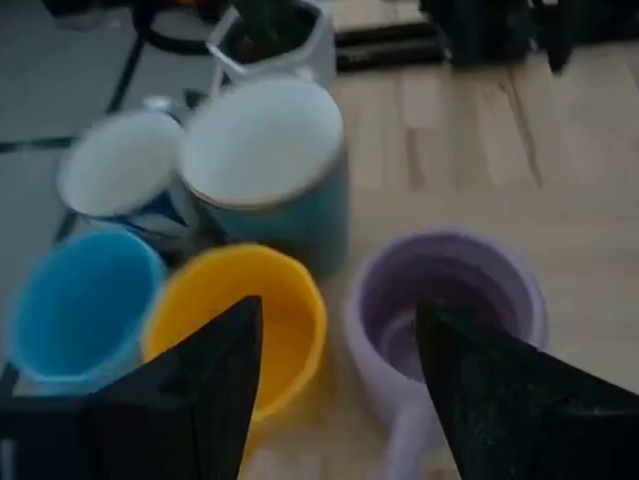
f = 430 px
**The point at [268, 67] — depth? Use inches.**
Roughly 17.4 in from the viewpoint.

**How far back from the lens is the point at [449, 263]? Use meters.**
The depth is 0.201 m.

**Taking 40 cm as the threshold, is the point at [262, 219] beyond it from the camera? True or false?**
false

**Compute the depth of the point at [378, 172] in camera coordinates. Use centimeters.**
Somewhere near 52.2 cm.

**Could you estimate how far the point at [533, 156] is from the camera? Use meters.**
It's 0.502 m away.

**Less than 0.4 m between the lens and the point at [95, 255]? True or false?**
true

